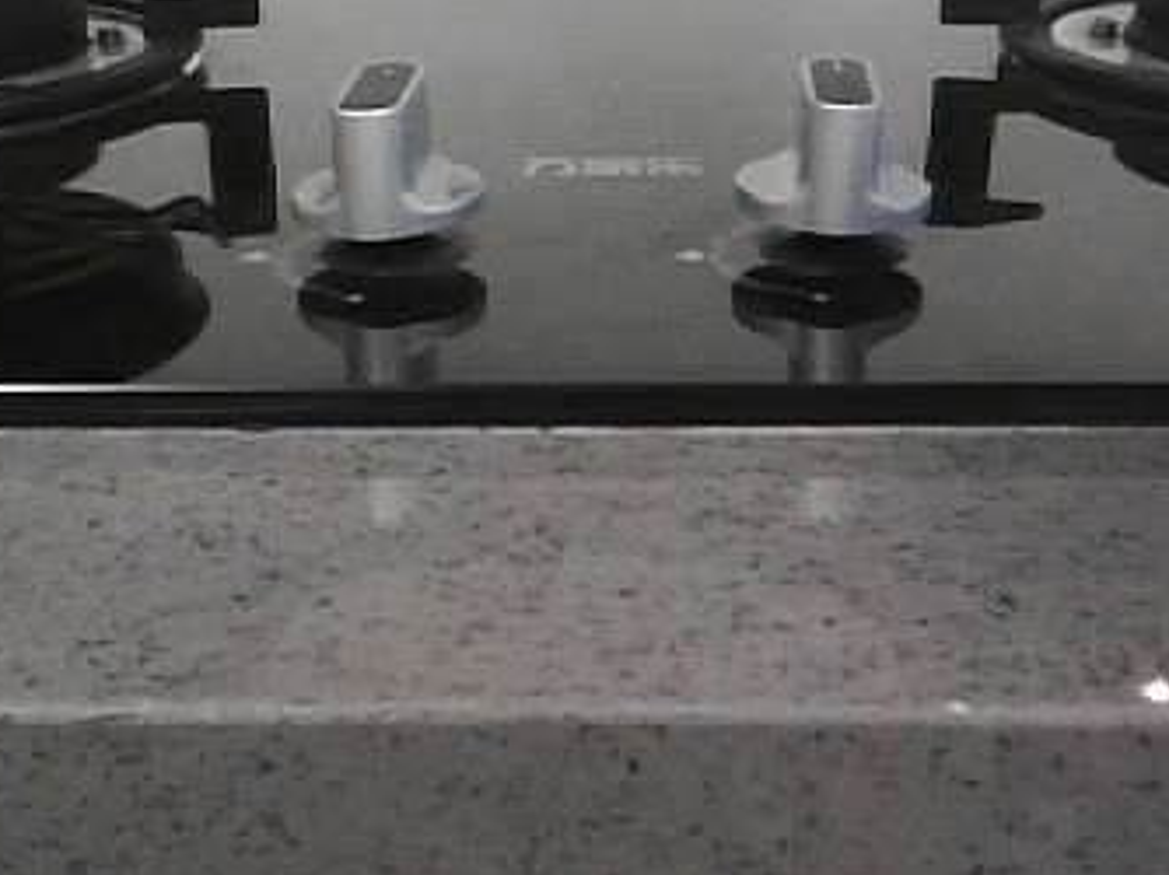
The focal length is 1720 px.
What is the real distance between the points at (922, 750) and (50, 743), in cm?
11.8
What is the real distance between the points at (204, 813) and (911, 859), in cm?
9.8
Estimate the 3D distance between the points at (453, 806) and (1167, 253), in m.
0.684
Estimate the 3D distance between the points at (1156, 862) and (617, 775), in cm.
7.6
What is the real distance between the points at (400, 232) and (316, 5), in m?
0.479
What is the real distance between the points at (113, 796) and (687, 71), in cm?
61.7
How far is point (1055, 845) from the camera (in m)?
0.238
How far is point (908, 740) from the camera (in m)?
0.231
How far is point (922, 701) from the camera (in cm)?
23.1
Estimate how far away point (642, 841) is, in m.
0.239
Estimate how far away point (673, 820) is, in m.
0.237
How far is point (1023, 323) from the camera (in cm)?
47.7
